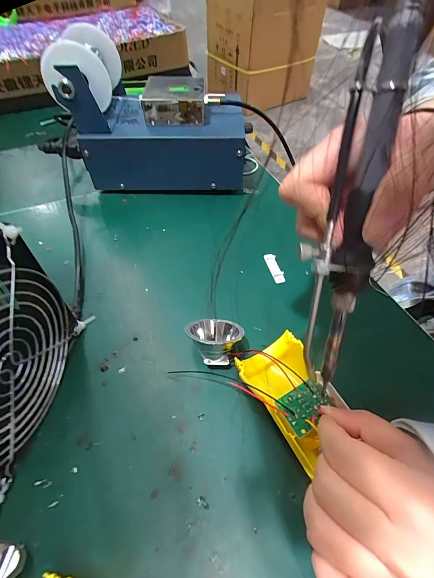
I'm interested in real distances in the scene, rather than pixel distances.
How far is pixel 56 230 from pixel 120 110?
0.156 metres

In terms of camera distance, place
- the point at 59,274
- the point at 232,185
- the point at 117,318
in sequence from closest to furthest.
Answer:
1. the point at 117,318
2. the point at 59,274
3. the point at 232,185

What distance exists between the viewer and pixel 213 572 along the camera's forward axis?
171 mm

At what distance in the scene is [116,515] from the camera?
0.185 meters

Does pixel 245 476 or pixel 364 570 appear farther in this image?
pixel 245 476

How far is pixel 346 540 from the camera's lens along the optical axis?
5.40 inches

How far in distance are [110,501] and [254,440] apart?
3.84 inches

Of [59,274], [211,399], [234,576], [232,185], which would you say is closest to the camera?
[234,576]

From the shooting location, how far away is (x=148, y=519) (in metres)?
0.185

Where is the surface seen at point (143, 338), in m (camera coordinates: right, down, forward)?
(-0.062, 0.042, 0.258)

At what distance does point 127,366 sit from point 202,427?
75 mm

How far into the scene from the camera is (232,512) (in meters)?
0.187

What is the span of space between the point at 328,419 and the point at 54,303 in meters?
0.192

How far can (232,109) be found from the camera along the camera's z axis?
347 mm

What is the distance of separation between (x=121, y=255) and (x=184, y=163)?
4.95 inches

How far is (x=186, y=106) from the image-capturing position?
33.5cm

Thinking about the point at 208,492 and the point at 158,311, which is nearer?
the point at 208,492

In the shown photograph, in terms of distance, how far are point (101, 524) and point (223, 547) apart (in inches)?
2.86

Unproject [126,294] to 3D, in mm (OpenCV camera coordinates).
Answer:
(-84, 5, 286)

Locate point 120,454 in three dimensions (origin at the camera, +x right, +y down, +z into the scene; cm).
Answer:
(-6.4, 11.1, 20.5)

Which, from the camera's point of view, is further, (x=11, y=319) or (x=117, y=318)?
(x=117, y=318)

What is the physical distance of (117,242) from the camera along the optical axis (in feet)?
1.064

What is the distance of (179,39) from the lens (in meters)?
0.538
